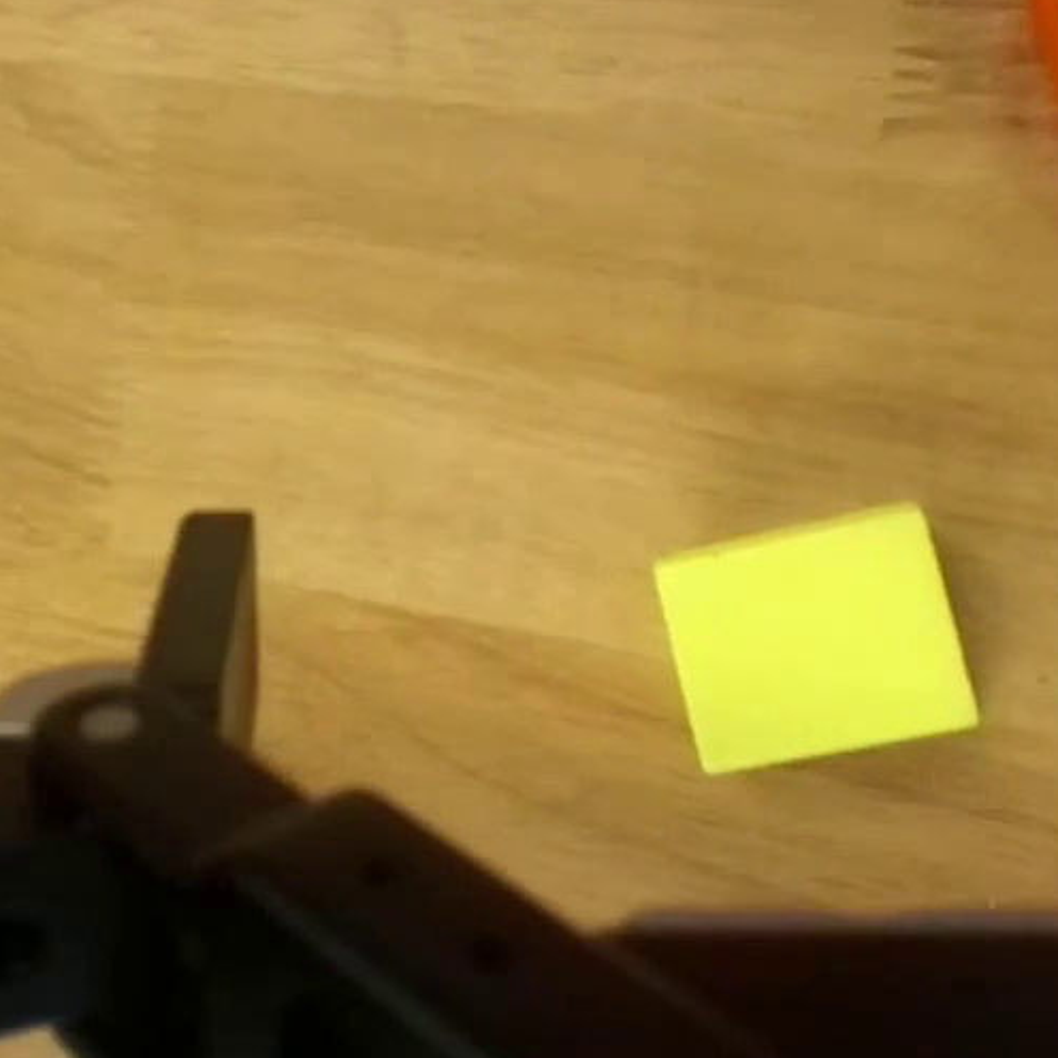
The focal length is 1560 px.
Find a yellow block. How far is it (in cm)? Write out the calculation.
Position in the image: (811, 628)
Edge pixels: (678, 675), (950, 611)
Size in pixels = √((950 - 678)² + (675 - 611)²) = 279 px
True size ≈ 3.3 cm
Depth = focal length · true size / size in pixels = 1560 · 3.3 / 279 = 18.5 cm
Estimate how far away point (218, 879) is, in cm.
9.2
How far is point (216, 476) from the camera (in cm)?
24.6
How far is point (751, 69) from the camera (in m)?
0.221
